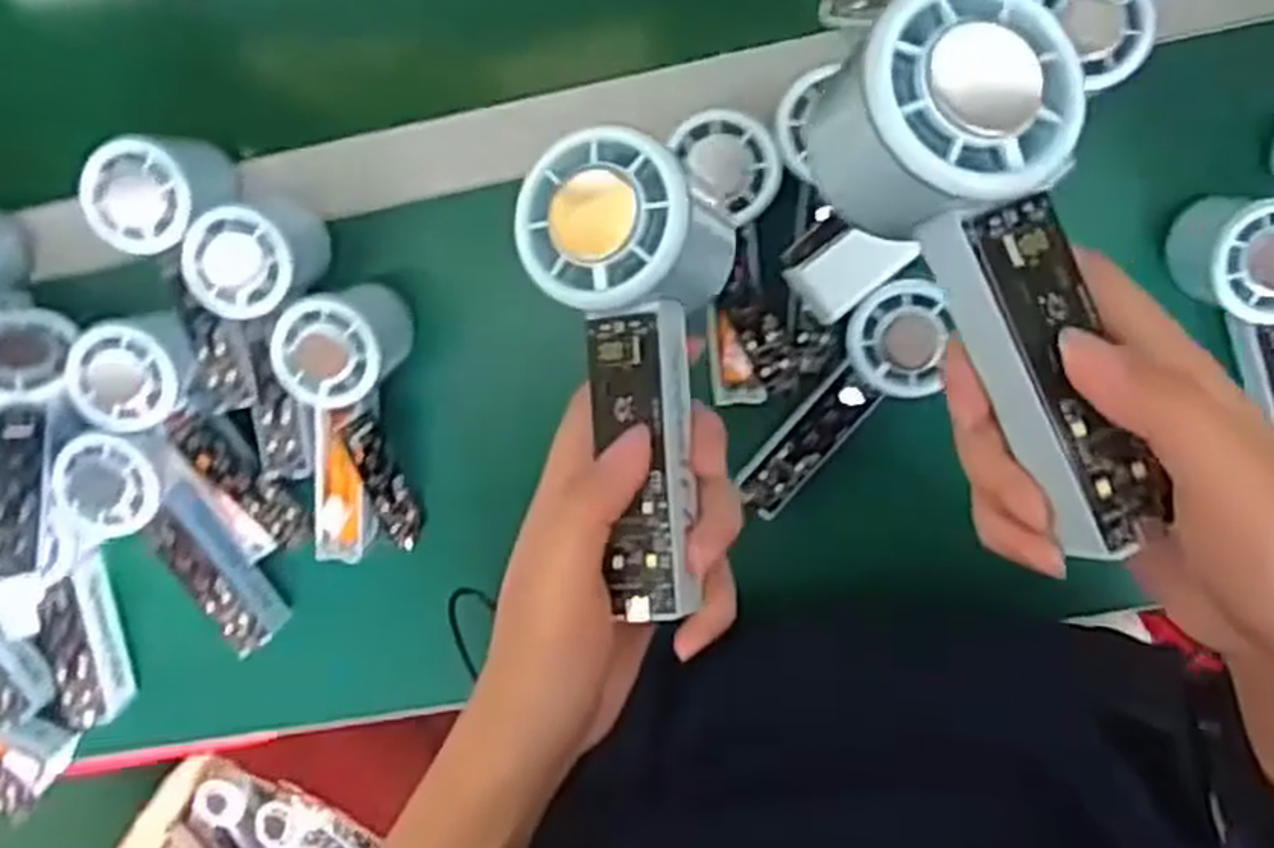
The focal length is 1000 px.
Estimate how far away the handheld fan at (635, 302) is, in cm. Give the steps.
Edge pixels: (571, 135), (696, 609)
Real size ~ 16.0 cm
Size in pixels = sqrt((696 - 571)**2 + (609 - 135)**2) = 490 px
Distance = focal length * real size / size in pixels = 1000 * 16.0 / 490 = 32.7 cm
